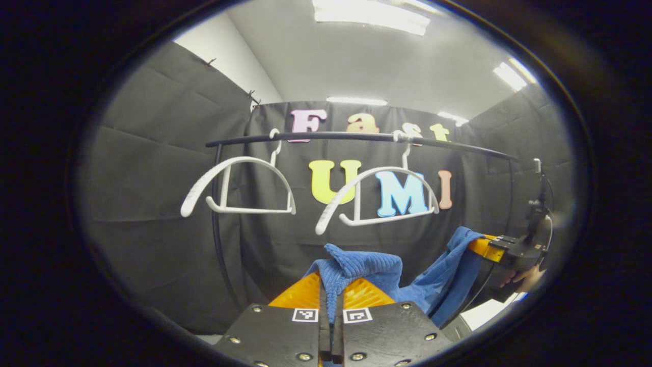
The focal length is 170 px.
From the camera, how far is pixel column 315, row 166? 103.9 centimetres
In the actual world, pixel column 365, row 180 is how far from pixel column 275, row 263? 81.6 centimetres
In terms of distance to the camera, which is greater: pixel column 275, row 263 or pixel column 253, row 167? pixel column 253, row 167
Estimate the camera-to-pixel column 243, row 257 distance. 90.9 centimetres
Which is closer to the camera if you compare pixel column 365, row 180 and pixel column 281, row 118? pixel column 365, row 180
